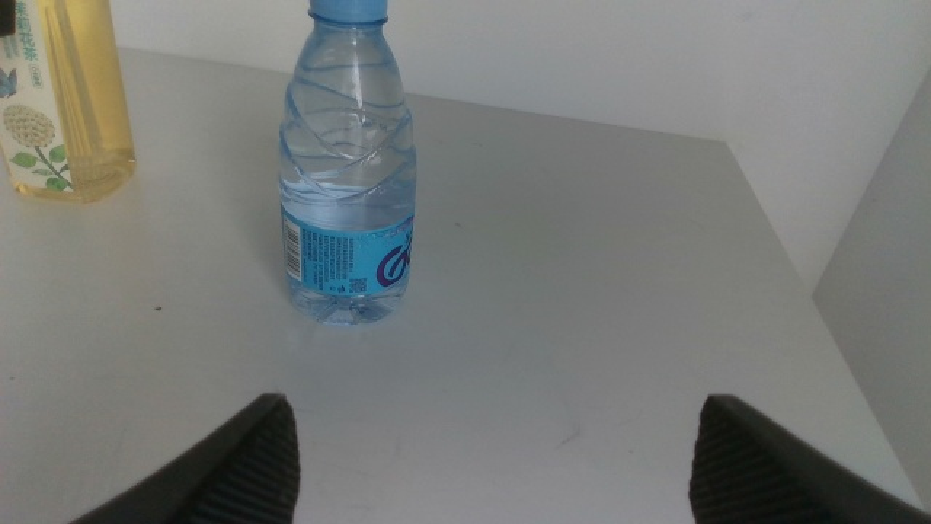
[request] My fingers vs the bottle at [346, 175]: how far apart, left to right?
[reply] Roughly 6.0 cm to the left for the bottle at [346, 175].
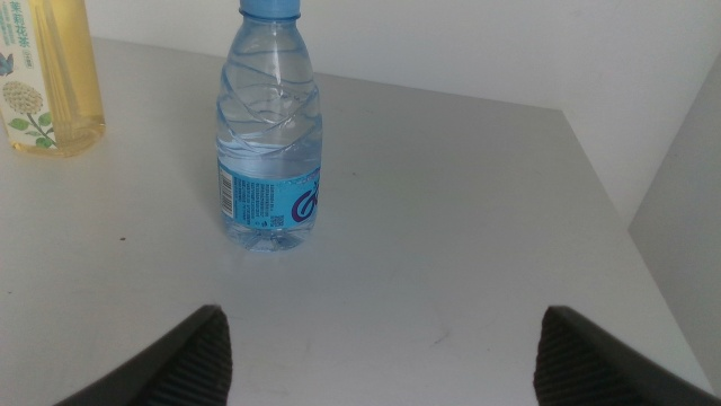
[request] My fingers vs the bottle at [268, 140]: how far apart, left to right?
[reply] Roughly 6.0 cm to the left for the bottle at [268, 140].
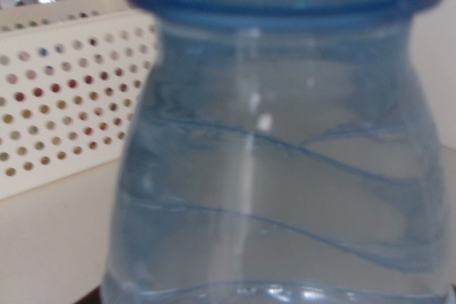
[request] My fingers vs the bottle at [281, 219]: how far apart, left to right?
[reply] Roughly 1.3 cm to the right for the bottle at [281, 219].
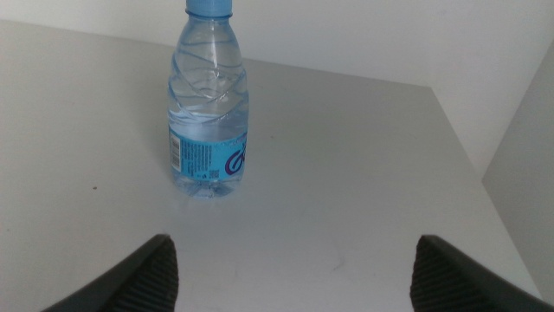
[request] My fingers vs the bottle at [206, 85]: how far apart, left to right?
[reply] Roughly 5.9 cm to the left for the bottle at [206, 85].
